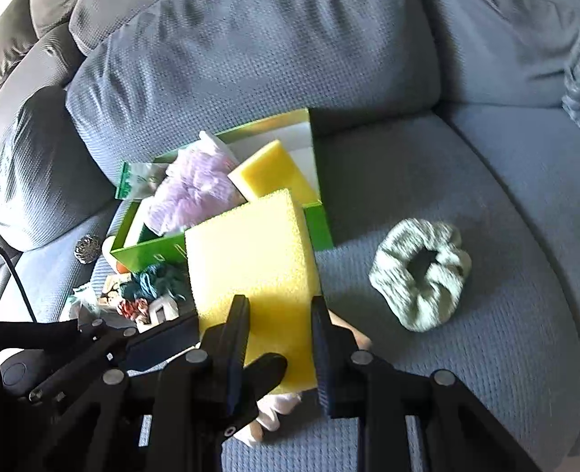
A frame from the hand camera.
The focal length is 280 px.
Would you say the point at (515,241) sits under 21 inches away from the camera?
Yes.
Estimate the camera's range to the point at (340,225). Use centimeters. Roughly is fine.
Roughly 31 centimeters.
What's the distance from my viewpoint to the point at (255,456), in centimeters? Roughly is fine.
Roughly 18 centimeters.
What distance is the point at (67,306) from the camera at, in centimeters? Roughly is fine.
Roughly 30 centimeters.
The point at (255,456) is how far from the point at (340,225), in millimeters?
Roughly 250 millimeters.
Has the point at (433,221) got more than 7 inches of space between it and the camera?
Yes.
